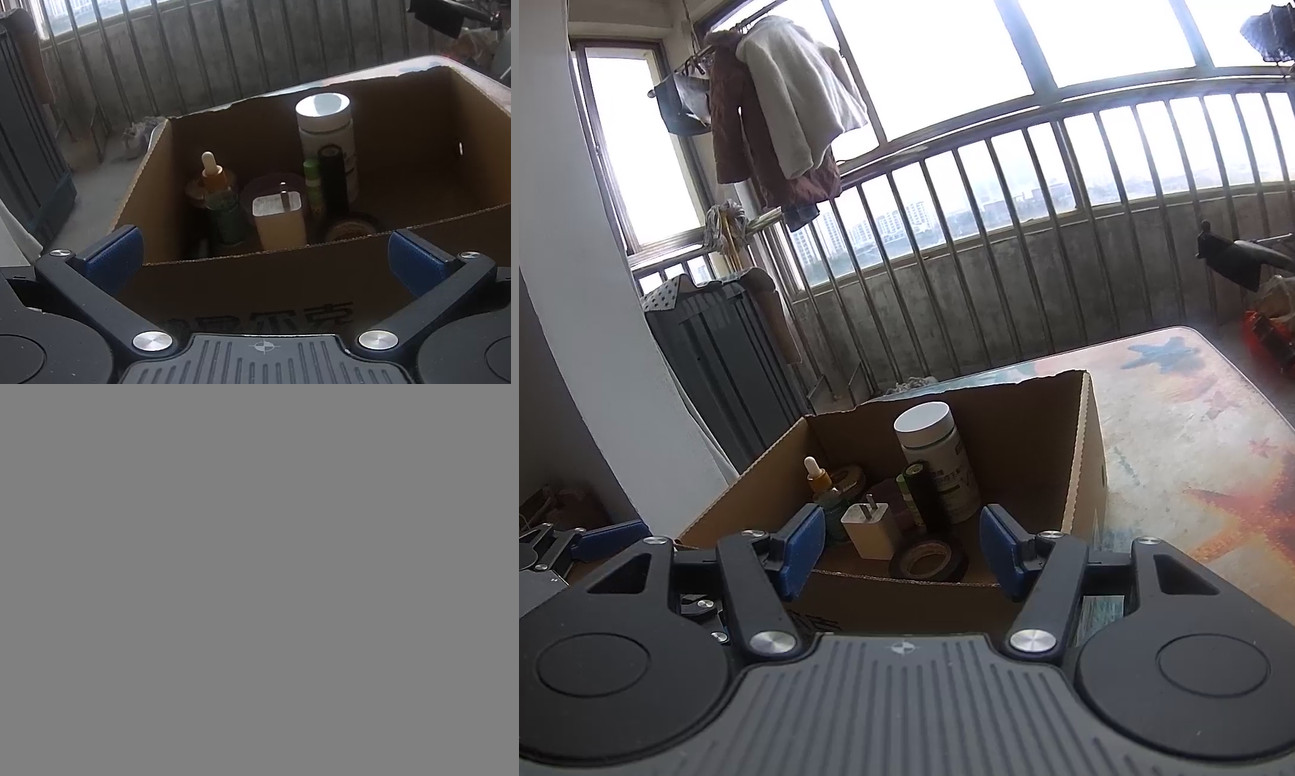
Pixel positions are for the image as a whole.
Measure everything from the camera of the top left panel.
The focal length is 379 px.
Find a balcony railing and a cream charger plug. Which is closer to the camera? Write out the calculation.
Balcony railing: at (265, 19), depth ≈ 182.8 cm
Cream charger plug: at (280, 221), depth ≈ 33.0 cm
Depths: 33.0 < 182.8
Answer: cream charger plug
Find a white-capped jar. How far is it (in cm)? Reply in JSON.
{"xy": [326, 132], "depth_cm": 34.5}
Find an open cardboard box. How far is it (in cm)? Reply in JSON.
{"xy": [494, 162], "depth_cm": 31.2}
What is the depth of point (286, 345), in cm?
6.0
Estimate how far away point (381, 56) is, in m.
1.845
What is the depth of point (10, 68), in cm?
107.5
